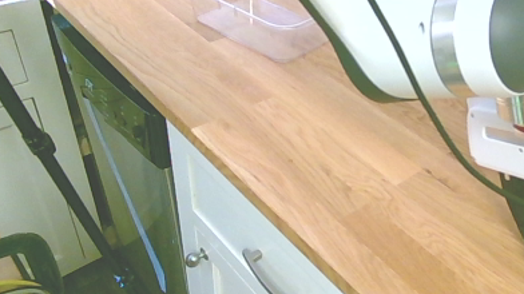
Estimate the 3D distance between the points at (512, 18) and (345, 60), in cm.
14.4
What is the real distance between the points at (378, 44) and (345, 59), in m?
0.04
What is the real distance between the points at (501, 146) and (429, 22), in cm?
21.0
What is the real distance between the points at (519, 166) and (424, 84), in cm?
18.3
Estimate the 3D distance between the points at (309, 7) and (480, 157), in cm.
27.6
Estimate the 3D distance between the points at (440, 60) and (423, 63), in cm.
1.6
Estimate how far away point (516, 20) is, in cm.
34.3
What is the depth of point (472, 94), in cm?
39.0
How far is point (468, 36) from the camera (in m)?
0.35
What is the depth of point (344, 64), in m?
0.44
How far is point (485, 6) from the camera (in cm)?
34.7
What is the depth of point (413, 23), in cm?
38.7
